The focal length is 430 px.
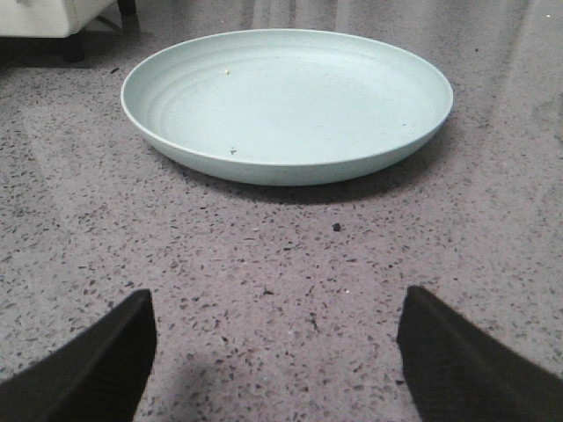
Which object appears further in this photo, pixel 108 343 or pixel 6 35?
pixel 6 35

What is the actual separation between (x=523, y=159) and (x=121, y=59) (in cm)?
32.3

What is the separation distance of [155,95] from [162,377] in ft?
0.662

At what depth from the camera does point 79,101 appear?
0.310 m

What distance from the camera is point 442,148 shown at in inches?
10.35

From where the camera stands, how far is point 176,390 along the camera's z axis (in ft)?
0.462

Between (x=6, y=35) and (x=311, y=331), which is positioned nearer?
(x=311, y=331)

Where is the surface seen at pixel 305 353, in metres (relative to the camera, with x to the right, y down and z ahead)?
(0.007, 0.053, 0.151)

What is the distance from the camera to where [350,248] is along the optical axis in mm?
193

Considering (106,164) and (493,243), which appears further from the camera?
(106,164)

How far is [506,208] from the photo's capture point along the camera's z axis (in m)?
0.217

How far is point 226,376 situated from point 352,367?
4.3 centimetres

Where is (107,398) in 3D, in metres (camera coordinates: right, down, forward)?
(-0.035, 0.039, 0.085)

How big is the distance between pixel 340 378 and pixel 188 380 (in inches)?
1.99

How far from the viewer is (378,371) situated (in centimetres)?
14.7

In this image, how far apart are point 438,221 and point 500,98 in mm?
164

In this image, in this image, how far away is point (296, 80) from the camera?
13.06 inches

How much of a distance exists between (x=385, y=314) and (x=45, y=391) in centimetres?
12.3

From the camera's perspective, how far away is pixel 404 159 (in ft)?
0.823

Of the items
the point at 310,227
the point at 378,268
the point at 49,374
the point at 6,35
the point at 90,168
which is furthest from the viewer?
the point at 6,35

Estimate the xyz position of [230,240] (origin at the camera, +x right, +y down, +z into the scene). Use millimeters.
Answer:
(-25, 18, 196)

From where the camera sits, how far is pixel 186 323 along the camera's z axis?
161 millimetres

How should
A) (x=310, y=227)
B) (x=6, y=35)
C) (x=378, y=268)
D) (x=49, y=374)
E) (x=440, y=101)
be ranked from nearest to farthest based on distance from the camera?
(x=49, y=374) → (x=378, y=268) → (x=310, y=227) → (x=440, y=101) → (x=6, y=35)
